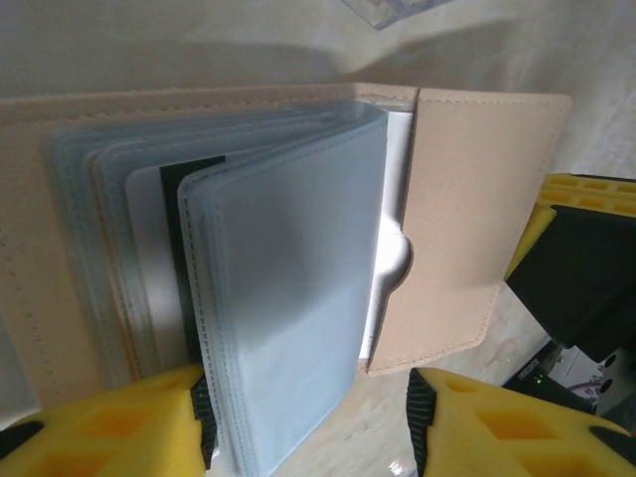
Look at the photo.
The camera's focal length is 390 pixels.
| range offset point (610,147) behind the white card at (397,189) | 15.8 cm |
| estimated depth of the credit card at (174,258) | 7.4 cm |
| point (97,43) depth (from camera) | 6.5 cm |
| the card holder at (467,219) z distance from camera | 13.1 cm |
| measured depth of point (92,379) | 8.4 cm |
| camera depth of point (562,359) | 46.0 cm |
| point (125,404) vs point (505,32) closest | Point (125,404) |
| measured depth of point (382,192) | 10.7 cm |
